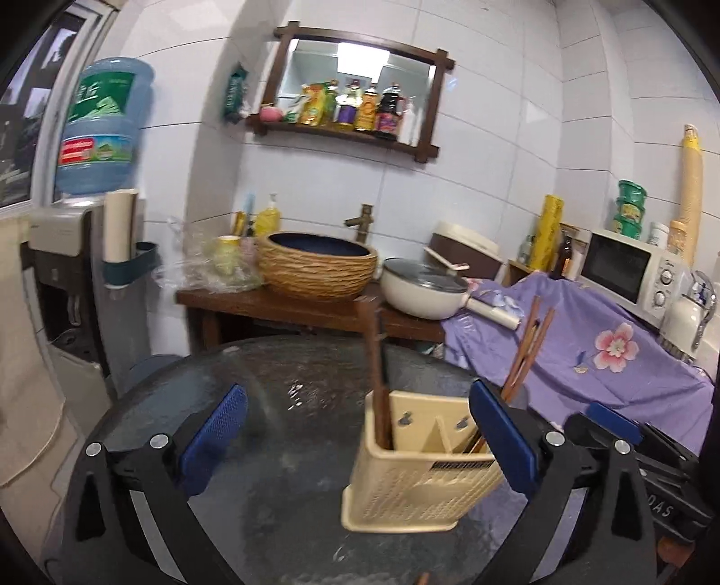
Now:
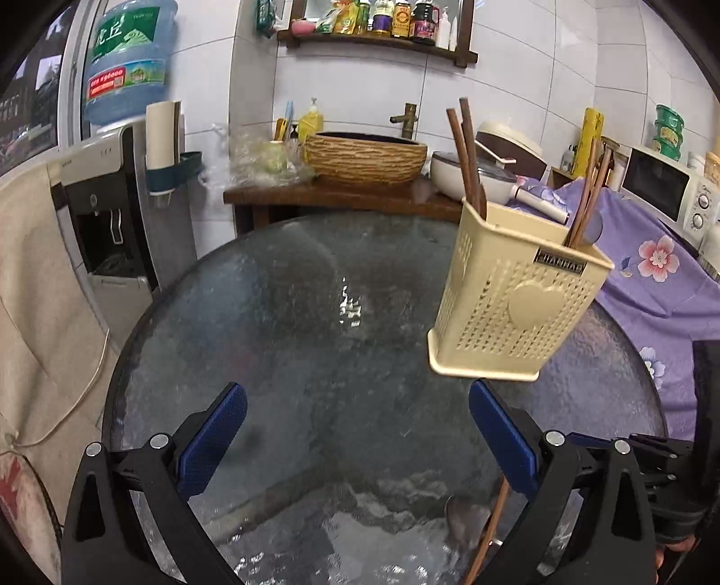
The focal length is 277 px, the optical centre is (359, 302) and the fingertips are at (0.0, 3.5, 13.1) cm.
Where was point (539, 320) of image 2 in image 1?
[445, 498]
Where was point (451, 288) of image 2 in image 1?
[358, 471]
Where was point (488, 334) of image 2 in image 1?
[393, 509]
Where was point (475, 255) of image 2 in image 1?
[369, 470]
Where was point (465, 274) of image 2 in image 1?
[364, 475]
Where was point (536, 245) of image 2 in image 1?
[431, 460]
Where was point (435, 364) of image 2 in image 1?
[347, 522]
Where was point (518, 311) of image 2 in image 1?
[420, 498]
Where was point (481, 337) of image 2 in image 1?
[385, 511]
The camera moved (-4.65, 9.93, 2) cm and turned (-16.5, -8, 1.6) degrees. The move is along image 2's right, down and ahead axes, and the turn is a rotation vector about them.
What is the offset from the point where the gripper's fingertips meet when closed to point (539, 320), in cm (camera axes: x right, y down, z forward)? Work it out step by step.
In image 1: (445, 498)
Lens distortion: too large to triangulate
Depth by eye ≈ 20.4 cm
Right of the camera ≈ 15.7 cm
Down from the camera ≈ 1.5 cm
From the fingertips = (right, down, depth) − fingertips = (15.7, 1.5, 20.4) − (0.0, 3.5, 13.1) = (15.7, -2.0, 7.3) cm
Would the fingertips close on that exact spot? no
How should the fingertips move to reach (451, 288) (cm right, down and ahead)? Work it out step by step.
In image 1: (358, 471)
Lens distortion: too large to triangulate
Depth by eye ≈ 23.8 cm
Right of the camera ≈ 8.2 cm
Down from the camera ≈ -1.3 cm
From the fingertips = (right, down, depth) − fingertips = (8.2, -1.3, 23.8) − (0.0, 3.5, 13.1) = (8.2, -4.8, 10.7) cm
Would the fingertips close on that exact spot? no
